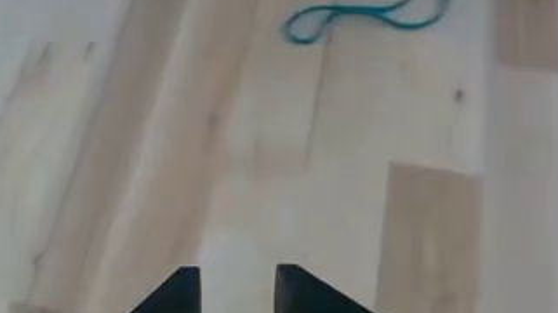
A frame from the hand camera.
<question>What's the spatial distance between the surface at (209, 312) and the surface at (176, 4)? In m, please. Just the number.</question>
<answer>0.196</answer>
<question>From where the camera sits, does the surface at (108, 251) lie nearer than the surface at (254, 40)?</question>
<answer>yes</answer>
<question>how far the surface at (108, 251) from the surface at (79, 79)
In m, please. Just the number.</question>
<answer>0.111</answer>
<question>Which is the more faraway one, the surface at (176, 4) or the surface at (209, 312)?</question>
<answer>surface at (176, 4)</answer>
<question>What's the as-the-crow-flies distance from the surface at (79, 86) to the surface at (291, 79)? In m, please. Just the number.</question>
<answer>0.124</answer>
